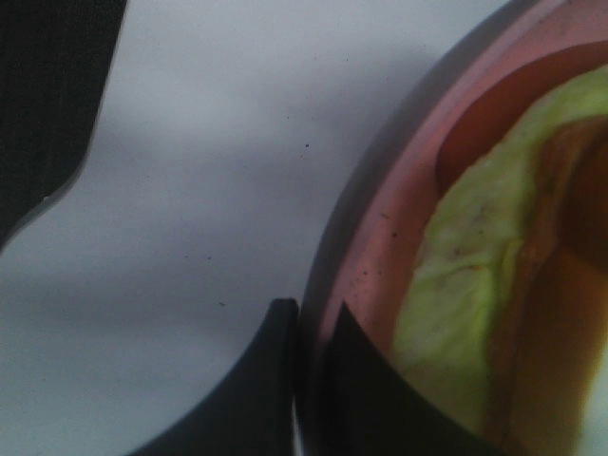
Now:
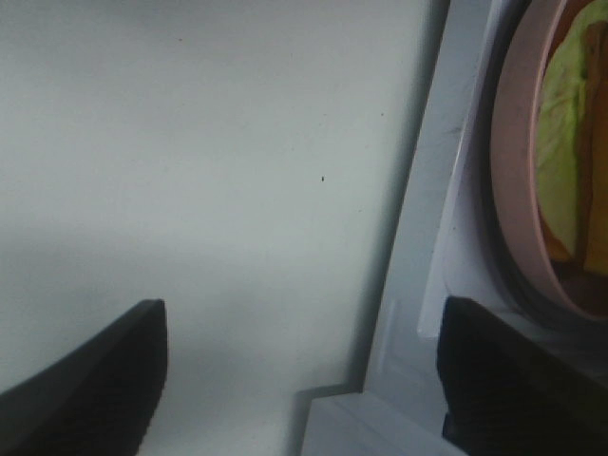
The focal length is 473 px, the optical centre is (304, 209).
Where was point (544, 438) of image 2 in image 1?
on the gripper
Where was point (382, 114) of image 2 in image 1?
out of view
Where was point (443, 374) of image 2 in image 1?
on the gripper
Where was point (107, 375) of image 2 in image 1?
on the gripper
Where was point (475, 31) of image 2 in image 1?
out of view
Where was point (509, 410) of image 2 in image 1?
on the gripper
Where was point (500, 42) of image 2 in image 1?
out of view
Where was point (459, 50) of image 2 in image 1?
out of view
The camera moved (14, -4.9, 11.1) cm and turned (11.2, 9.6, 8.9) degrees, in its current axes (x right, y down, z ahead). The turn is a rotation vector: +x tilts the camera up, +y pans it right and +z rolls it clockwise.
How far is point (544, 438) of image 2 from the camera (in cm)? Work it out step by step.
In image 1: it moves with the camera, so can't triangulate
Depth by eye ~ 7.6 cm
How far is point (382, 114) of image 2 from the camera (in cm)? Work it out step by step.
In image 1: out of view, so can't triangulate
Depth by eye ~ 26.8 cm
